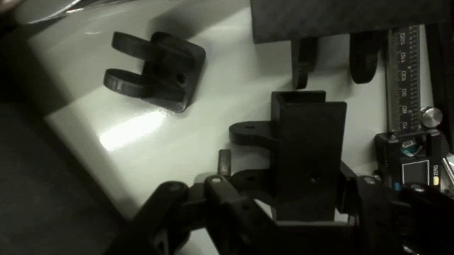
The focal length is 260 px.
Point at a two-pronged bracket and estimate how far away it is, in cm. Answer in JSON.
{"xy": [170, 69], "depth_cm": 14.3}
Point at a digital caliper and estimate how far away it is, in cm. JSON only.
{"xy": [404, 109], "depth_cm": 15.0}
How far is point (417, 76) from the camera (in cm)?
14.4
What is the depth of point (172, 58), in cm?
13.8
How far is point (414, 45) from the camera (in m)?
0.139
